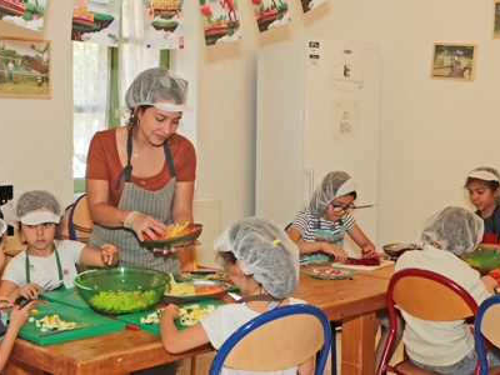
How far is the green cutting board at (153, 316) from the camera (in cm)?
219.9
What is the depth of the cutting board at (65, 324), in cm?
215.0
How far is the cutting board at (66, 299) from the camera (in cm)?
251.7
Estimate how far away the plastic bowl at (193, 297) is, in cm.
246.3
